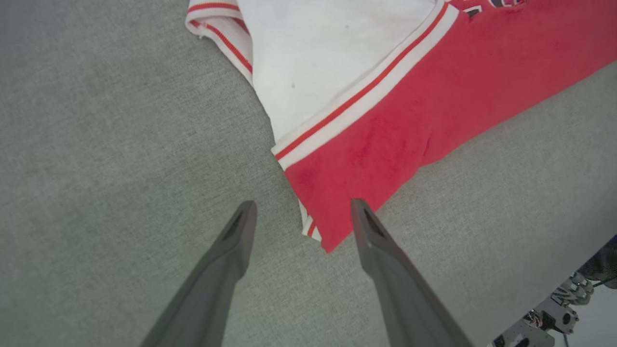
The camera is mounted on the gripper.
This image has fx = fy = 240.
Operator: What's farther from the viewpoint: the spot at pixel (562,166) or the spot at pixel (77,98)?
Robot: The spot at pixel (562,166)
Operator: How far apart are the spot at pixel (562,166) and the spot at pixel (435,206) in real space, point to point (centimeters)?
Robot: 14.1 centimeters
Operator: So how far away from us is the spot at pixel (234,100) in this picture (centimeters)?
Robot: 16.6 centimeters
